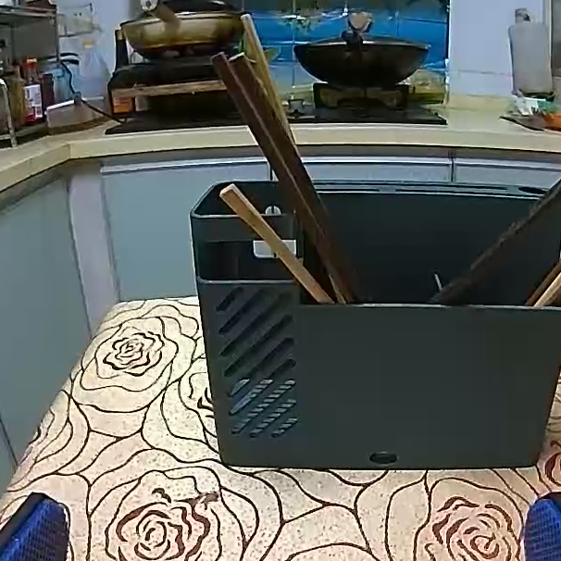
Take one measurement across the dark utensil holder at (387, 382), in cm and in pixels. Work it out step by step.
Real span ≈ 17.1 cm
Edge pixels: (380, 184), (384, 467)
Apparent span = √((384 − 380)² + (467 − 184)²) = 283 px
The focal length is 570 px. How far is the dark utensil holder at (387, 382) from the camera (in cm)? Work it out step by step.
Depth = focal length × real span ÷ apparent span = 570 × 17.1 ÷ 283 = 34.4 cm
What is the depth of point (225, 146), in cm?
108.7
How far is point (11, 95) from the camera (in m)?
1.161
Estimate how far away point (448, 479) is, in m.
0.338
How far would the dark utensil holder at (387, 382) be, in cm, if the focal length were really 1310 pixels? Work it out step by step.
Depth = focal length × real span ÷ apparent span = 1310 × 17.1 ÷ 283 = 79.2 cm
